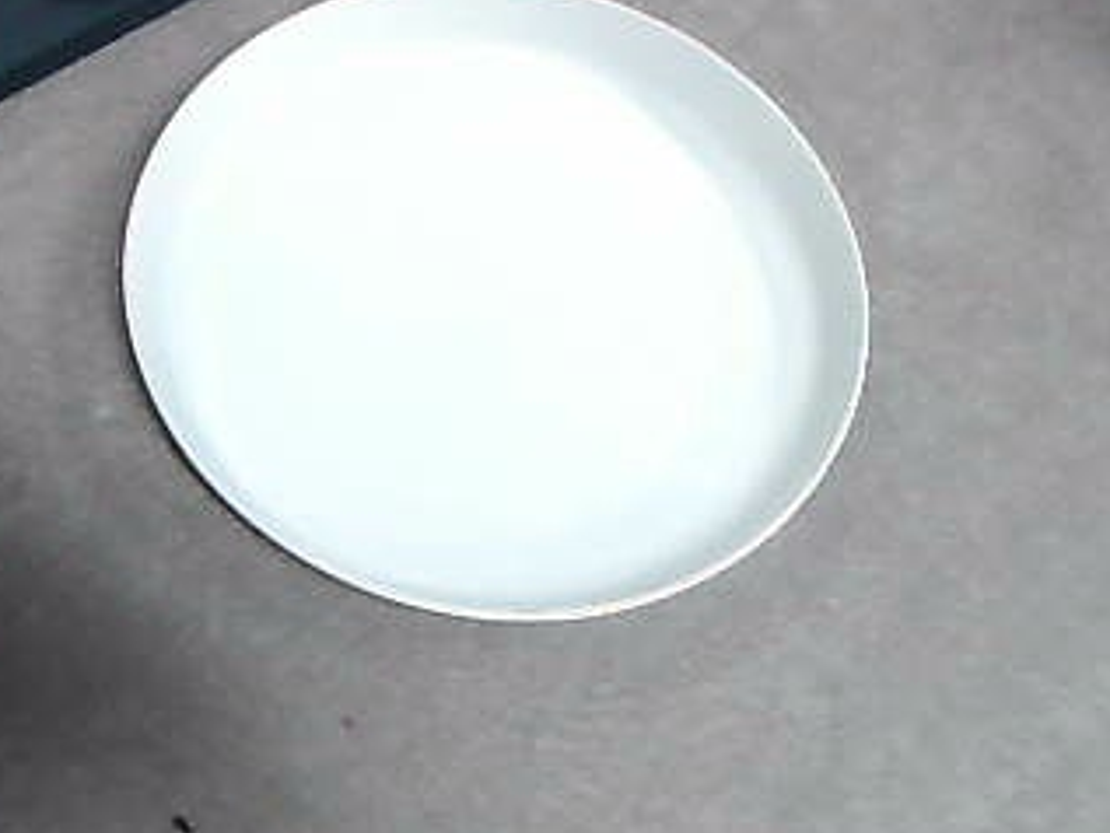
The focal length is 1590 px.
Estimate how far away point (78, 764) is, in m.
0.358
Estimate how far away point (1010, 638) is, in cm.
40.2
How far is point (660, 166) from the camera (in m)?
0.438
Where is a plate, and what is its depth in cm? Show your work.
Position in the image: (491, 288)
Endpoints: (124, 299), (866, 299)
Apparent size = 866 - 124 = 742 px
True size ~ 18.9 cm
Depth = focal length * true size / apparent size = 1590 * 18.9 / 742 = 40.5 cm
